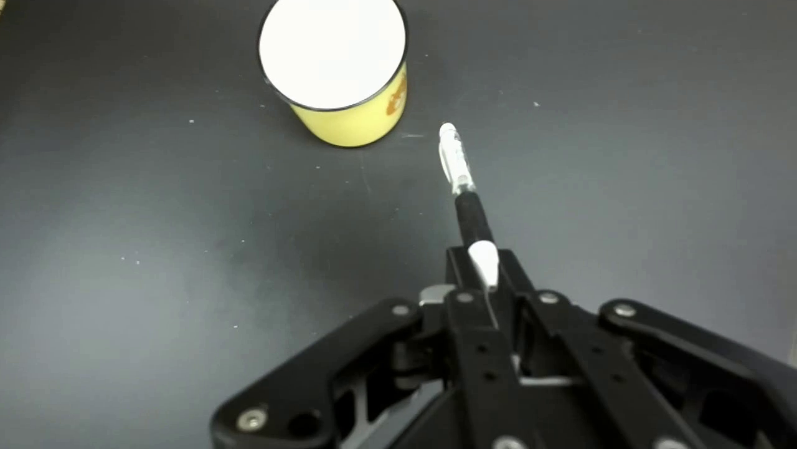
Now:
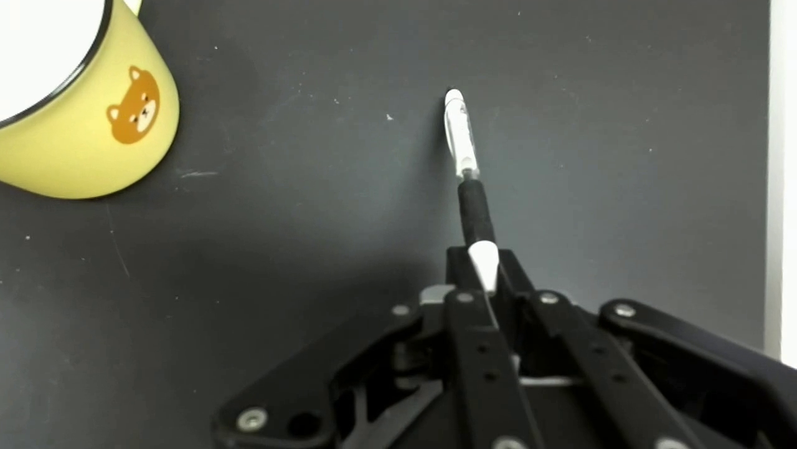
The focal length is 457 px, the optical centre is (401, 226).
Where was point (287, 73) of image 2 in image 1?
[470, 73]
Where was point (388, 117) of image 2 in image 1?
[535, 104]
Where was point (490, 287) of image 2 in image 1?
moved
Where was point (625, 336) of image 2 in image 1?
on the gripper
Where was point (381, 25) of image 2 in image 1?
[536, 41]
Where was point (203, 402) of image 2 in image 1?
[411, 270]
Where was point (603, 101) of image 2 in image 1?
[698, 100]
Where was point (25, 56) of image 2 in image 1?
[366, 69]
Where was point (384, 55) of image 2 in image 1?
[536, 62]
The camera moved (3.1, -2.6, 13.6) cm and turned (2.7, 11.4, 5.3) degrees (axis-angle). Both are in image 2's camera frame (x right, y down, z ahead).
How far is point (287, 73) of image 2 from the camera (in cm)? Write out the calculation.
In image 1: (470, 73)
Lens distortion: small
With the camera's turn undone = (470, 73) rotated by (-2.7, -11.4, -5.3) degrees = (365, 96)
Parallax in x = 365 − 287 = 78 px
Pixels from centre = 365 − 401 = -36 px
Depth = (focal length × move right − pixels from centre × move ahead) / parallax = (457 × 3.1 − (-36) × 13.6) / 78 = (1416.7 − (-489.6)) / 78 = 1906.3 / 78 = 24.4 cm
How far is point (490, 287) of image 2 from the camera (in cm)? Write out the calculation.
In image 1: it moved, so can't triangulate
Depth ≈ 15.5 cm
